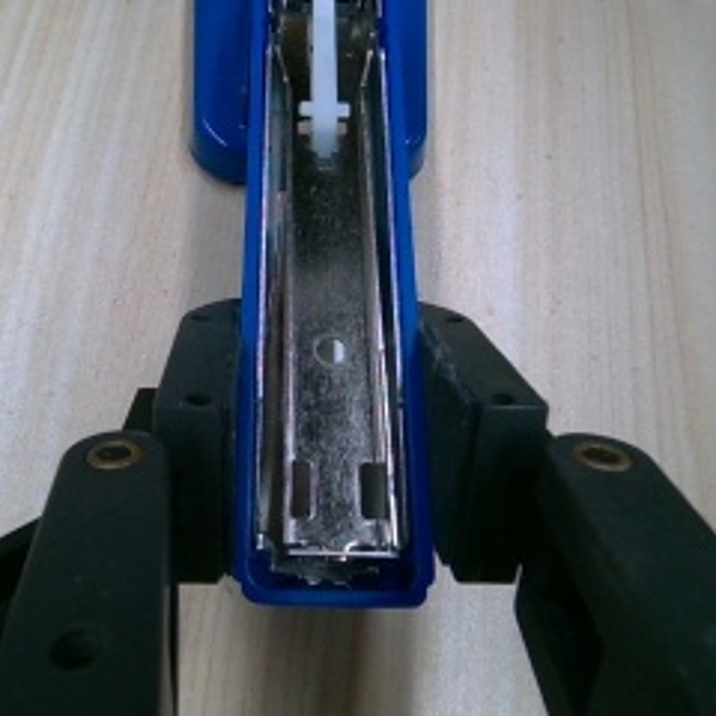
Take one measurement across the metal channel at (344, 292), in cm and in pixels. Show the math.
Real size: about 1.9 cm
Edge pixels: (264, 292), (395, 292)
Apparent size = 395 - 264 = 131 px
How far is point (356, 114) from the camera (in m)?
0.105
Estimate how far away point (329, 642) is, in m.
0.109
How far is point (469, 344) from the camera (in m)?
0.087
